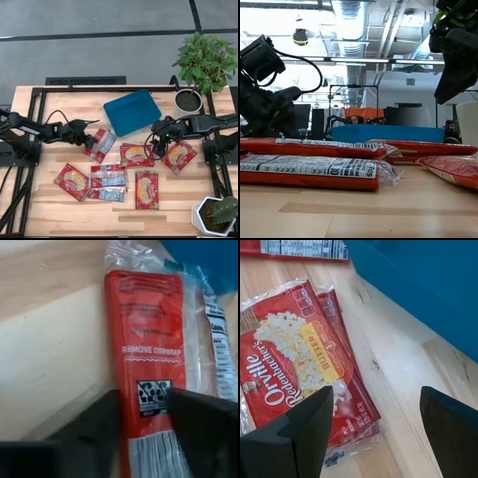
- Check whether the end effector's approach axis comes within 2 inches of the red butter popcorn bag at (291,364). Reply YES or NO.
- NO
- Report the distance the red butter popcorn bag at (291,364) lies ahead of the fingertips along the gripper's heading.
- Only counting the approach direction, the red butter popcorn bag at (291,364) is forward of the fingertip plane by 3.6 inches.
